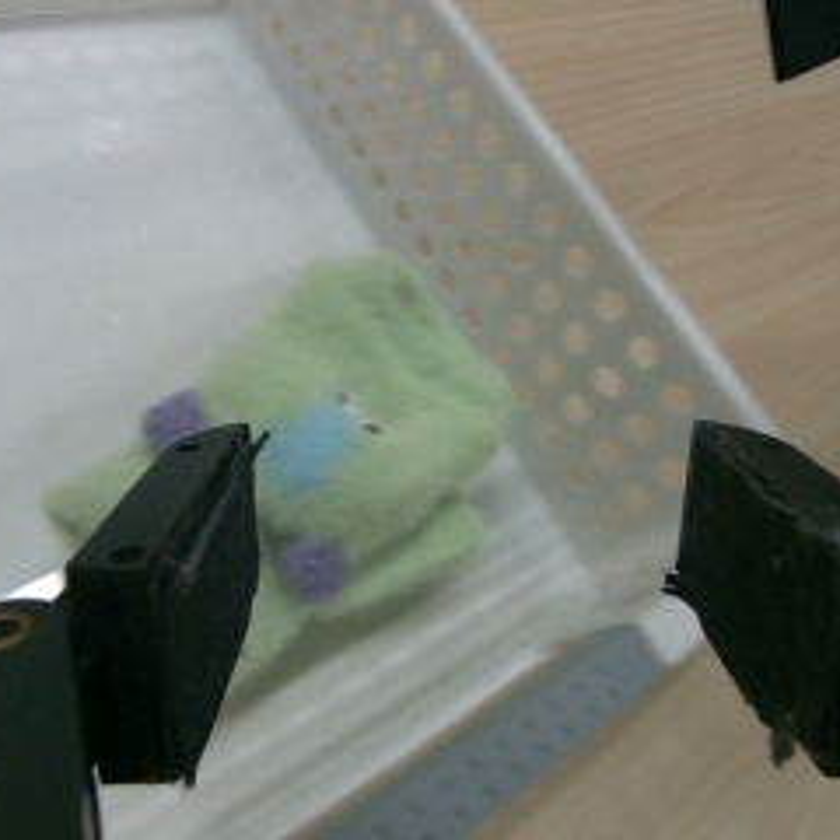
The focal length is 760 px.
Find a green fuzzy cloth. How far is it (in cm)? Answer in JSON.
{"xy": [355, 376], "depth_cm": 19.2}
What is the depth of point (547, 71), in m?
0.365
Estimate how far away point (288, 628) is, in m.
0.171
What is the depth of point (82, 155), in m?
0.249
